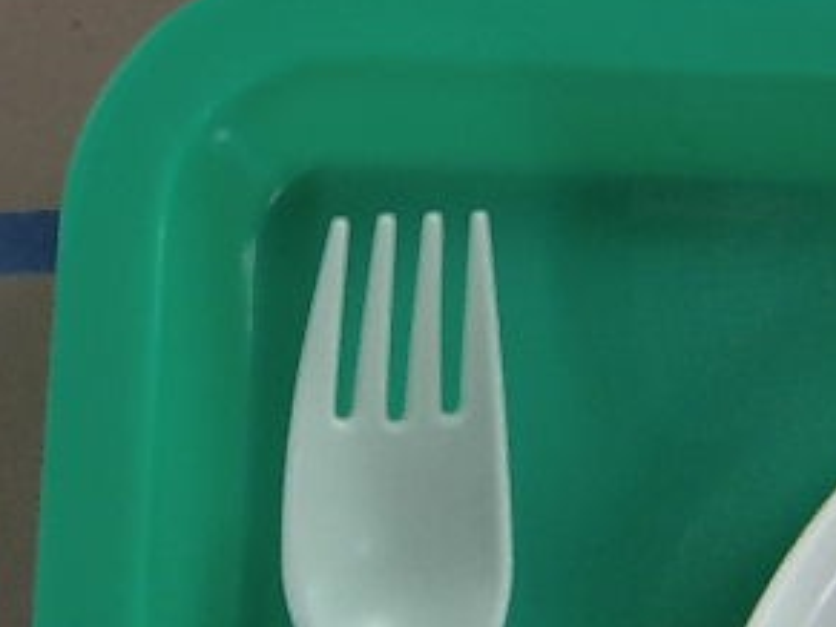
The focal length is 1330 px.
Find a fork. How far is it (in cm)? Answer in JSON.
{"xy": [395, 501], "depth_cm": 16.8}
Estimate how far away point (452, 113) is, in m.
0.191
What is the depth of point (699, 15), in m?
0.176
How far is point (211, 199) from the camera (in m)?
0.192
